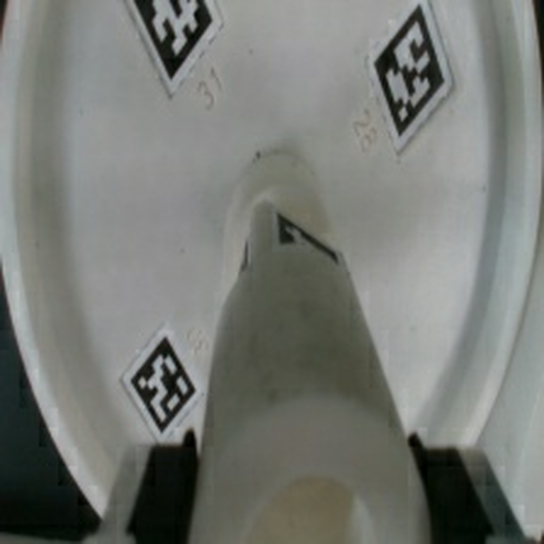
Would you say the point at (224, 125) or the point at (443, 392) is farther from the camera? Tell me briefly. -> the point at (443, 392)
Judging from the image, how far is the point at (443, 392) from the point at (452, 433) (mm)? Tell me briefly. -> Roughly 11 millimeters in a straight line.
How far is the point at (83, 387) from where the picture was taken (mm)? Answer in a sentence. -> Its depth is about 162 millimeters.
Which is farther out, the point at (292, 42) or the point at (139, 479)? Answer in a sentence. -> The point at (292, 42) is the farther one.
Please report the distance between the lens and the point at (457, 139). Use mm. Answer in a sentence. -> I'd say 155 millimeters.
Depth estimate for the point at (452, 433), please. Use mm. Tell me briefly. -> Around 175 millimeters.
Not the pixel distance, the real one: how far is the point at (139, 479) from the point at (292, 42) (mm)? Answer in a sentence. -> The distance is about 101 millimeters.
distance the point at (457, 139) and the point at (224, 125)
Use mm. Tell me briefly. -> Somewhere around 93 millimeters.
